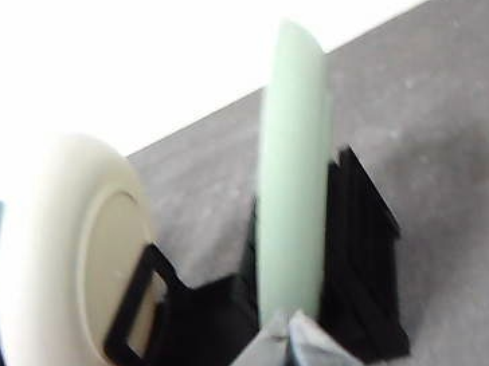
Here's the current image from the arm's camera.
Operator: Along the gripper's pointing direction, how far is the fingertip plane from the rack at 367,272?
a. 359 millimetres b. 194 millimetres c. 105 millimetres
Robot: b
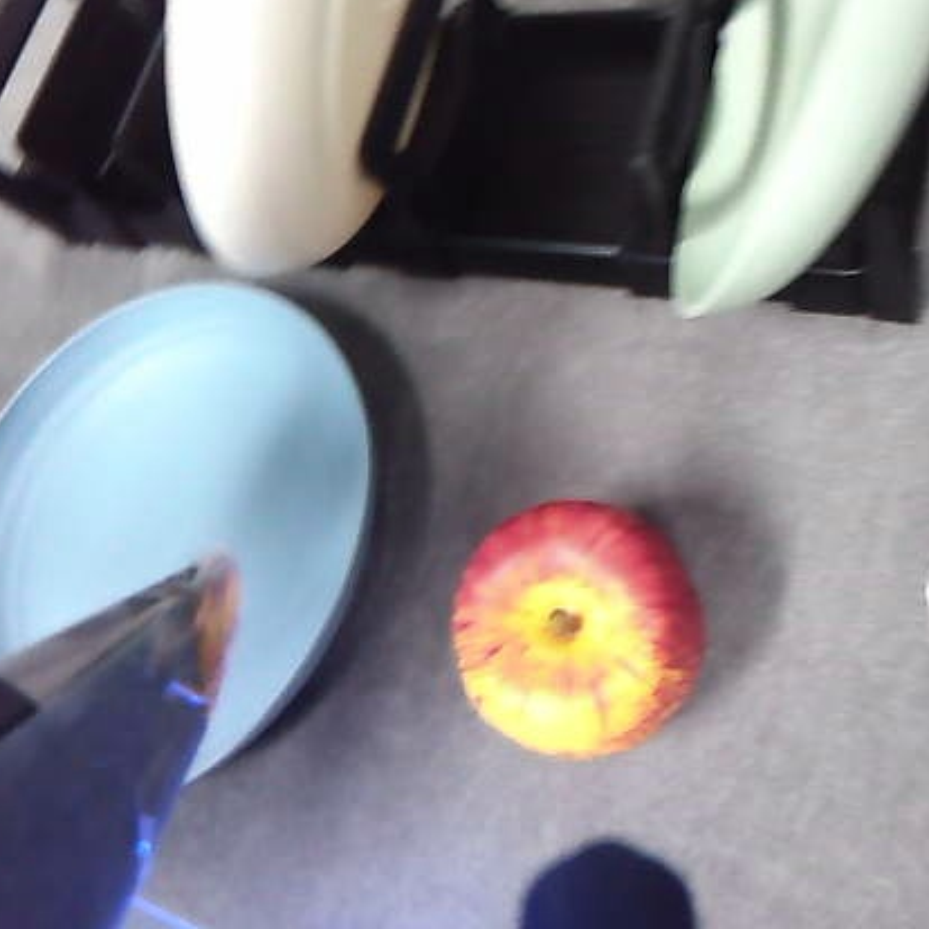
Operator: Along the gripper's pointing direction, how far is the fingertip plane from the apple at 577,627?
a. 196 millimetres b. 113 millimetres
Robot: b
